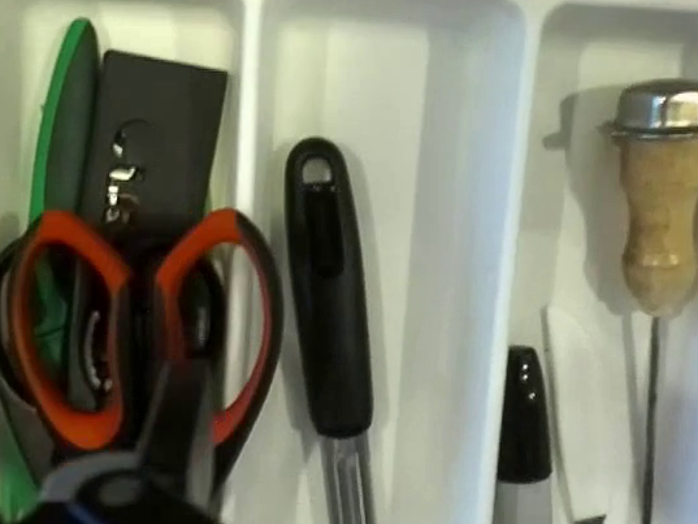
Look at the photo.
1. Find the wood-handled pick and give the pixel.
658,207
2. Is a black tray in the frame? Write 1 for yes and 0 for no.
0
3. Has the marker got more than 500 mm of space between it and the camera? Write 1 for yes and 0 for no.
0
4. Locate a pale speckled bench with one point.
I can't spot any pale speckled bench.
